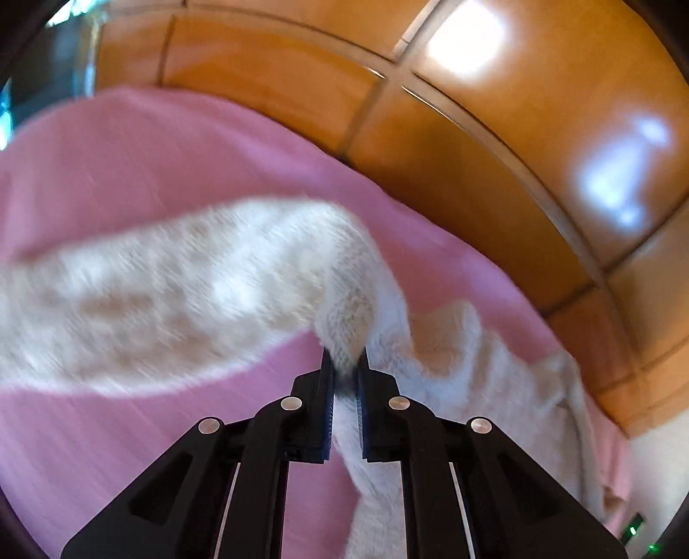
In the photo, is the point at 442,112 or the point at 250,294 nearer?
the point at 250,294

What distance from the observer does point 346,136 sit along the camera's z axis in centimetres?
30.4

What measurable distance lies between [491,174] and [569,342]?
0.362m

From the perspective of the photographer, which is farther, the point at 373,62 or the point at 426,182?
the point at 426,182

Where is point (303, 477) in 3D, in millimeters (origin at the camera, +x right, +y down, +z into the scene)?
(-26, 119, 131)

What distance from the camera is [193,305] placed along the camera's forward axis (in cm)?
15.1

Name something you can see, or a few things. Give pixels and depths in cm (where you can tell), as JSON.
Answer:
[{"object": "cream knitted sweater", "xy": [172, 297], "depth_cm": 14.6}, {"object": "glossy wood-panelled wall", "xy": [474, 151], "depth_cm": 25.9}, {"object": "pink cloth", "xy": [129, 164]}]

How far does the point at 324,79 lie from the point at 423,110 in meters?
0.127

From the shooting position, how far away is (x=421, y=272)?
0.791ft

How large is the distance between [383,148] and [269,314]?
25.4 cm

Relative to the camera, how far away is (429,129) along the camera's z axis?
26.3cm

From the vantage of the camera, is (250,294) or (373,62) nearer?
(250,294)

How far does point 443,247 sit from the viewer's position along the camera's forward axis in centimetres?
27.1

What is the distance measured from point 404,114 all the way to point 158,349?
0.332m

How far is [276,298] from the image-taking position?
0.168m

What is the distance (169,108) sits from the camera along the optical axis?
0.243m

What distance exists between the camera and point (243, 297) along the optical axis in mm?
162

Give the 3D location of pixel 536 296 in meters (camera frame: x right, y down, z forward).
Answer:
(0.309, 0.019, 0.346)
